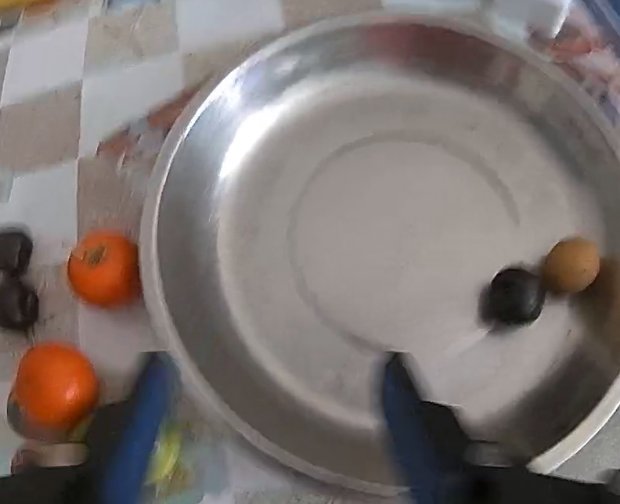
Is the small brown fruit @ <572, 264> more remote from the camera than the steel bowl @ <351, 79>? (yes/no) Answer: no
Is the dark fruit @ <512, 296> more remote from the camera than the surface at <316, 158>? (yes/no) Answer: no
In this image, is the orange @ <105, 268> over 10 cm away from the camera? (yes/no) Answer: yes
